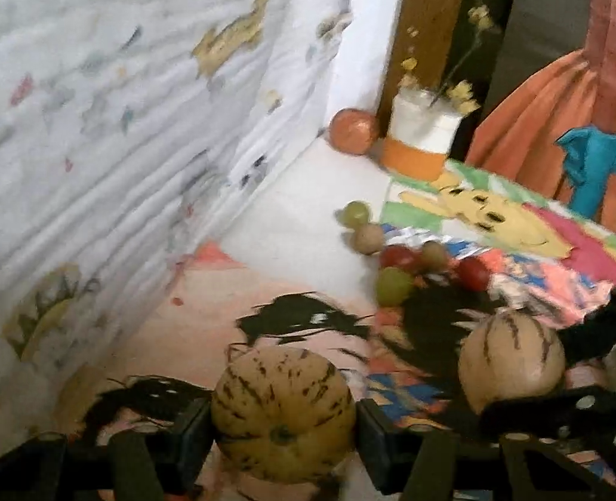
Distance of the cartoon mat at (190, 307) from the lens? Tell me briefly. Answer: About 249 millimeters.
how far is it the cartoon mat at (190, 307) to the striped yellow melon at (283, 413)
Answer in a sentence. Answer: They're about 135 millimeters apart.
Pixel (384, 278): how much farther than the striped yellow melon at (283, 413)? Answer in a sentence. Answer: Pixel (384, 278) is farther by 170 millimeters.
